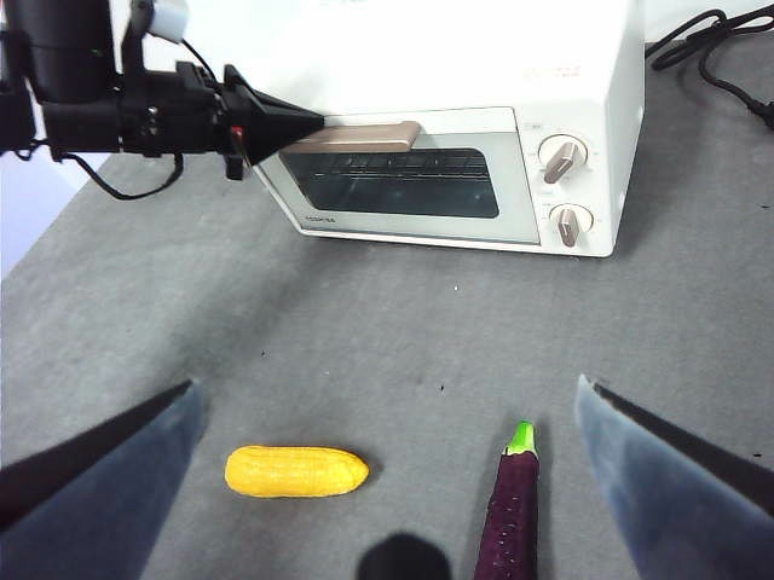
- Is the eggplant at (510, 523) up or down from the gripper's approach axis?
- down
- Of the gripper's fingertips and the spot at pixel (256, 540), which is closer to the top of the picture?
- the gripper's fingertips
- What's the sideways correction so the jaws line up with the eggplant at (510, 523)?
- 8.2 cm right
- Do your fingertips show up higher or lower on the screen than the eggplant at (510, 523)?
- higher
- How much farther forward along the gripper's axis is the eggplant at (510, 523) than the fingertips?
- ~18.8 cm
